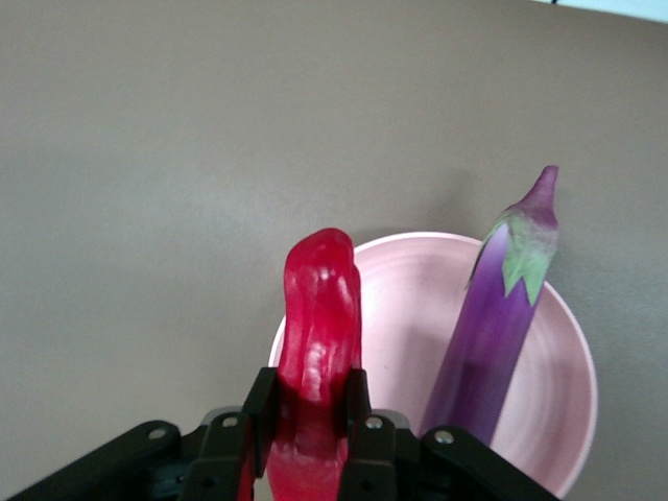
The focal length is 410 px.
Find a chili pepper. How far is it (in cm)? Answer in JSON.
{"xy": [320, 352], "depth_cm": 13.8}
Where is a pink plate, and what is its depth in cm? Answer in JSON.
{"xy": [413, 273], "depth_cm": 26.3}
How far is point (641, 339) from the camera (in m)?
0.262
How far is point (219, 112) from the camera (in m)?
0.285
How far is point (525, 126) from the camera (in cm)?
26.6
